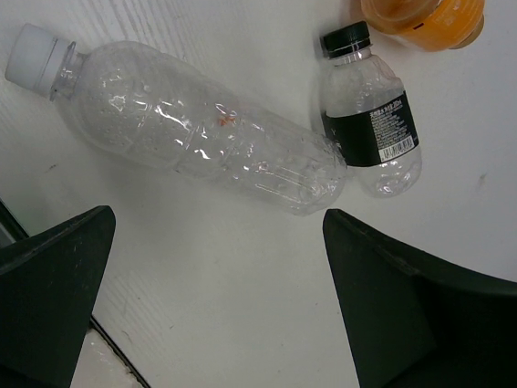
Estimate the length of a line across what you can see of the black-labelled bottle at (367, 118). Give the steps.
True size: about 13.2 cm
Endpoints: (338, 30), (393, 195)
Size in the image = sqrt((393 - 338)^2 + (195 - 30)^2) = 174 px
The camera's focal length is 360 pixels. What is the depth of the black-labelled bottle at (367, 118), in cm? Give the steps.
Distance = focal length * true size / size in the image = 360 * 13.2 / 174 = 27.3 cm
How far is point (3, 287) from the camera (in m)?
0.080
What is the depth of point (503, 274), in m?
0.536
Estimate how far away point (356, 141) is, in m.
0.263
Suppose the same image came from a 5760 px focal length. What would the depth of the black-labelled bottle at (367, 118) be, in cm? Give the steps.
Distance = focal length * true size / size in the image = 5760 * 13.2 / 174 = 437.0 cm
